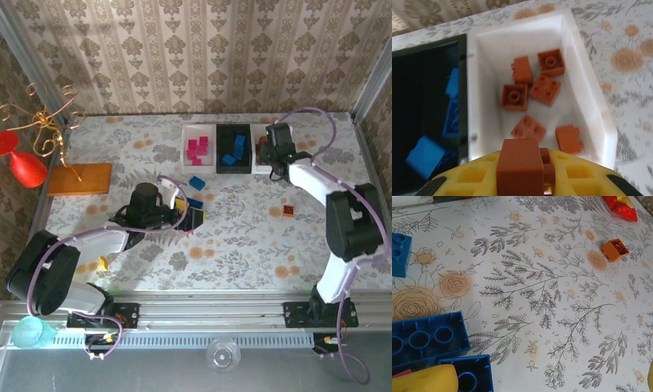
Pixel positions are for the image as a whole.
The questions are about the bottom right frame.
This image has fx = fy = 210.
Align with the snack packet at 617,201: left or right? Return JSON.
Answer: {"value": "right"}
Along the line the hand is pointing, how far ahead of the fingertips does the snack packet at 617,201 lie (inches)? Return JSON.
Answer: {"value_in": 16.6}
